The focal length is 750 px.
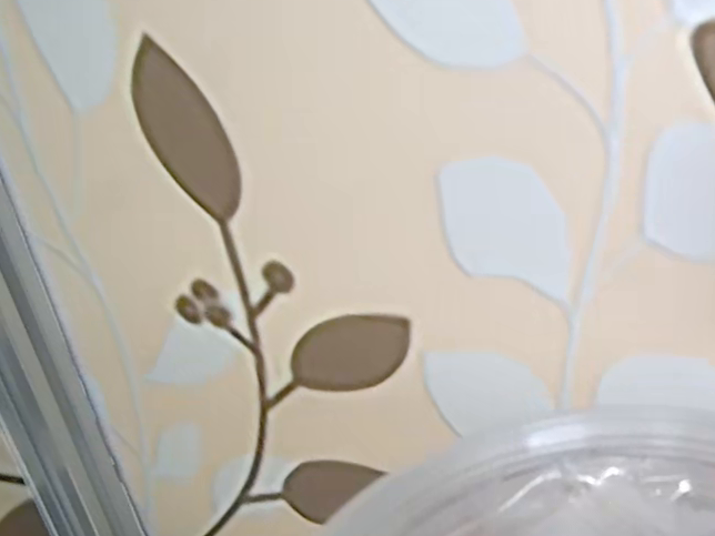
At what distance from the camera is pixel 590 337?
0.387 meters

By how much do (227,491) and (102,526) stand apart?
0.265 ft

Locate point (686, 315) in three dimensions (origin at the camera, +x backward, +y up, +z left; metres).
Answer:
(-0.358, -0.020, -0.165)

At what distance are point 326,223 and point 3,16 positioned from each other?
170 millimetres

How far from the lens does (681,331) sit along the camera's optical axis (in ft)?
1.190

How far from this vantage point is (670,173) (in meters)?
0.337

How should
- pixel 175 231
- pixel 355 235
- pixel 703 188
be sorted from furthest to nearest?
pixel 175 231 → pixel 355 235 → pixel 703 188

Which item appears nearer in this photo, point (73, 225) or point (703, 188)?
point (703, 188)

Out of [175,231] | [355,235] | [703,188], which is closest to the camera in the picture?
[703,188]

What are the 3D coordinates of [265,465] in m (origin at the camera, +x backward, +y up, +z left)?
(-0.517, -0.120, 0.053)

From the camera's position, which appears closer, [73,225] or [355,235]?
[355,235]

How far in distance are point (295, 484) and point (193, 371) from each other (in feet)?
0.293

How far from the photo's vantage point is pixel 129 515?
577mm

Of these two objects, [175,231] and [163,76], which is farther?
[175,231]

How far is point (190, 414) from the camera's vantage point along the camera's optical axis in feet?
1.714

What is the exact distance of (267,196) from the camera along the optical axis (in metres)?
0.436

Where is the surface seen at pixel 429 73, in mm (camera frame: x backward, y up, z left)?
(-373, 84, -36)

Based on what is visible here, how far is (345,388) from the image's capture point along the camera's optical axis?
0.467 m

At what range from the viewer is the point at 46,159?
1.589ft

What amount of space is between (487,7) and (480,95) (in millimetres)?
36

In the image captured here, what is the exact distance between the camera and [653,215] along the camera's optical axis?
34.8 centimetres

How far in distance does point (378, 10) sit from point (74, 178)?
7.70 inches

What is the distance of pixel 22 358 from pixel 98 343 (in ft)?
0.120
